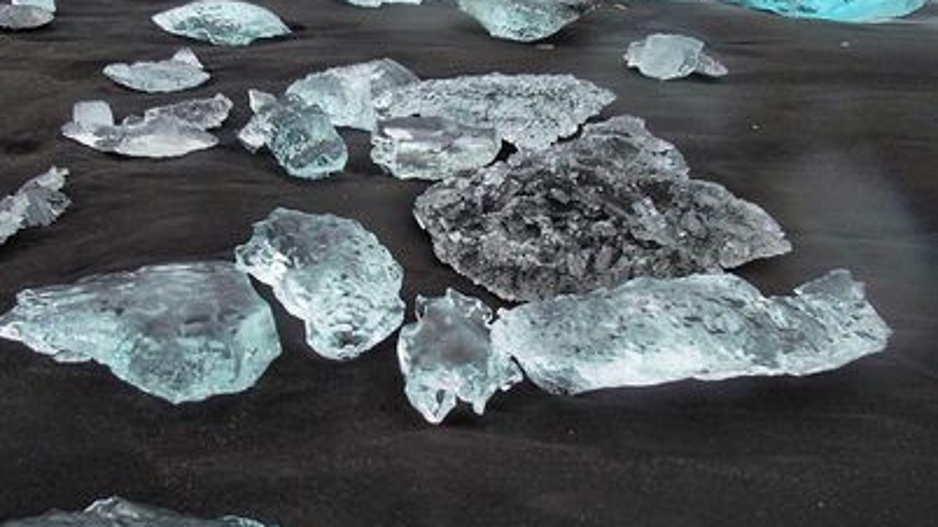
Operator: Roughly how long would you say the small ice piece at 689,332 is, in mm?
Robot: Probably 720 mm.
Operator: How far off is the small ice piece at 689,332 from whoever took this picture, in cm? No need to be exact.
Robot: Estimated at 201 cm.
